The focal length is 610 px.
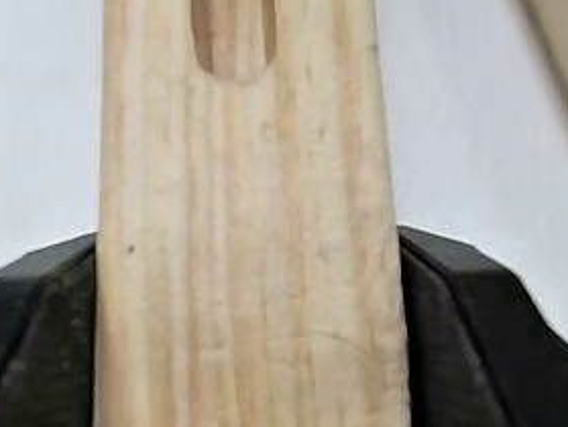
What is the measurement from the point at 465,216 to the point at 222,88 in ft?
0.149

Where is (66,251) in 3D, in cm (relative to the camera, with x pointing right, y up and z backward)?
(-2.8, -0.5, -7.9)

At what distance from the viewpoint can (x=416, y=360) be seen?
0.247 feet

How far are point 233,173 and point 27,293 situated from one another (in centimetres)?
3.0

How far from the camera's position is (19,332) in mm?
63

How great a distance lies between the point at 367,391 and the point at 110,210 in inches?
1.59

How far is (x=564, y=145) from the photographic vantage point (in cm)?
10.7

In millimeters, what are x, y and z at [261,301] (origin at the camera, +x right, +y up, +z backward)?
(-3, -11, -75)

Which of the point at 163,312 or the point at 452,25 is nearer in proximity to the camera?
the point at 163,312

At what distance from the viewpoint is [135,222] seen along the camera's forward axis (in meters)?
0.081

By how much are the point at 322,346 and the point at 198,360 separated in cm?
1.5

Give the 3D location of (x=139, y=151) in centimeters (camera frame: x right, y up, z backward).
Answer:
(-2.0, 0.8, -8.5)

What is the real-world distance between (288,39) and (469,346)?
5.1 centimetres

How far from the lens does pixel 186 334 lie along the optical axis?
0.246 ft

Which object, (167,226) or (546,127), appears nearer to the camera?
(167,226)

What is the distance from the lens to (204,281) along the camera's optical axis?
7.7 cm

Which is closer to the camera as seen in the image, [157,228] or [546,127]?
[157,228]

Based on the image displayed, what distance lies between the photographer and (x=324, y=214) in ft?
0.261

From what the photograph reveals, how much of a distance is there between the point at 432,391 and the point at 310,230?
0.025m

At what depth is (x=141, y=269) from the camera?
79 millimetres

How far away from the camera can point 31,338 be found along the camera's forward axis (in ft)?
0.210
